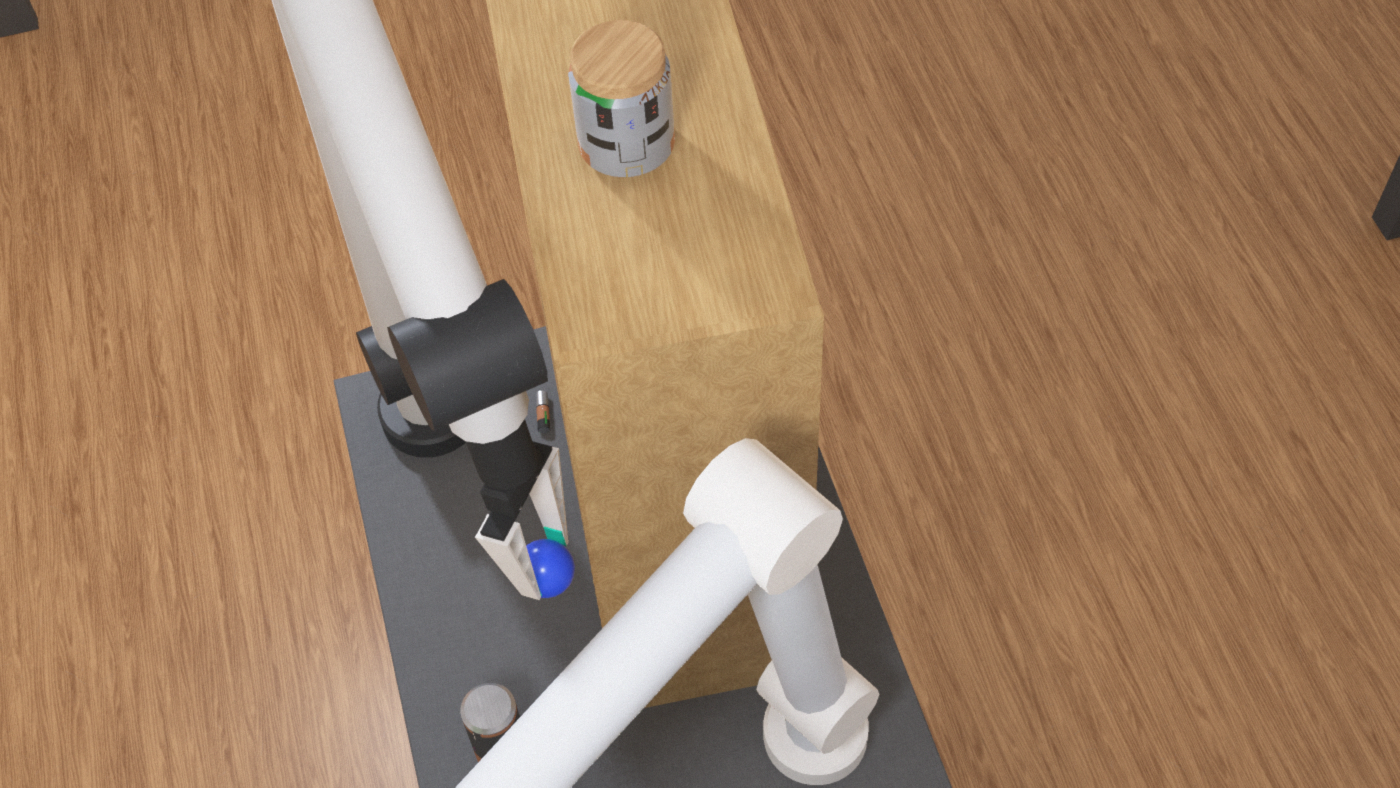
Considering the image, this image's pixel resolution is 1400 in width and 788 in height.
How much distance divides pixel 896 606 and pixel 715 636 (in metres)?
1.177

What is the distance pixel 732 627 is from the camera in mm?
1685

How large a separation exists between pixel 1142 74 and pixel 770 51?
0.740 m

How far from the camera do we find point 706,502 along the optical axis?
1.274 meters

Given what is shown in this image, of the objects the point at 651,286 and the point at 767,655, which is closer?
the point at 651,286

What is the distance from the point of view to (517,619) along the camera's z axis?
185.9 cm

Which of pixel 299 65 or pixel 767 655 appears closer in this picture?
pixel 299 65

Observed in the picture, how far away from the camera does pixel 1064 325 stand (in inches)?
122.92

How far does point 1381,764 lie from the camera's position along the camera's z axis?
8.695 feet

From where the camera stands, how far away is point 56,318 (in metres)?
3.207

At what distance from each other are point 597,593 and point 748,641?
8.05 inches

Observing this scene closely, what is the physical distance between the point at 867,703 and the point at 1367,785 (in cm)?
132.0

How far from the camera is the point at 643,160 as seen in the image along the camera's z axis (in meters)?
1.348

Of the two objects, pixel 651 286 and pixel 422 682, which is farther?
pixel 422 682

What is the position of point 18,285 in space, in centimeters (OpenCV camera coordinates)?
(-127.3, -20.3, 325.3)

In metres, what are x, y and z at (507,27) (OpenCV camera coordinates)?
(-0.162, -0.308, 1.463)

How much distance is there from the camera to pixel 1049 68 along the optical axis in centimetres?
347.0
